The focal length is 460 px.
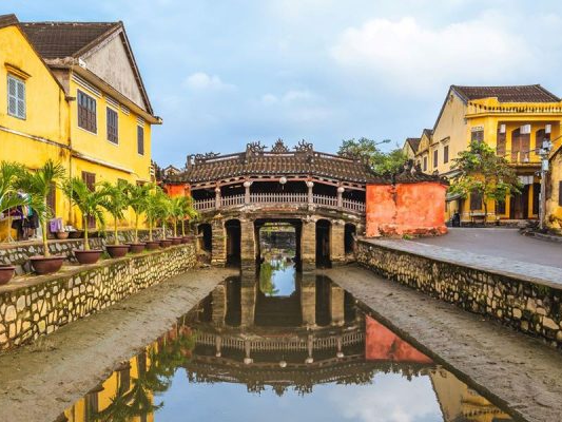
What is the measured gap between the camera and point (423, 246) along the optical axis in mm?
19674

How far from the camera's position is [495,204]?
1200 inches

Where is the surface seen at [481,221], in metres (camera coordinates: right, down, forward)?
(13.17, 0.66, 30.53)

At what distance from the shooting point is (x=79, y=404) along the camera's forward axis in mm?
6072

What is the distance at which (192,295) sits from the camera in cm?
1543

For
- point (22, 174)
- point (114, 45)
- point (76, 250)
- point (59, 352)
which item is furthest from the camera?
point (114, 45)

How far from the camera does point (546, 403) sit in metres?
5.85

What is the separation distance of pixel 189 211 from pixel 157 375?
14389 millimetres

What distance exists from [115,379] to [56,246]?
5.09 m

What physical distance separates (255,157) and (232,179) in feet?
7.35

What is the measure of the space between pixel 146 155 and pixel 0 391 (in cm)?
1758

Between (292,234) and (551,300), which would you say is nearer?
(551,300)

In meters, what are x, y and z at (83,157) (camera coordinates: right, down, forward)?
(-6.51, -1.76, 15.22)

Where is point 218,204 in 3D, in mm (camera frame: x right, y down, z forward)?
(-3310, -364, 24568)

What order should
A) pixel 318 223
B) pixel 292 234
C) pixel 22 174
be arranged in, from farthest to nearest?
pixel 292 234 → pixel 318 223 → pixel 22 174

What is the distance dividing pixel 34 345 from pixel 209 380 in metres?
2.90

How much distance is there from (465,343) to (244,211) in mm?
16606

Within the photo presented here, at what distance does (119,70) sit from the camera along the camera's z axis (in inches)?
737

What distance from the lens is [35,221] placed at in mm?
12711

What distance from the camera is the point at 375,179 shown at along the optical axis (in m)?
25.2

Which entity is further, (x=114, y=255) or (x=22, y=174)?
(x=114, y=255)

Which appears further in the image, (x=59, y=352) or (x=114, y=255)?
(x=114, y=255)

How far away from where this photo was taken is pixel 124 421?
593 centimetres
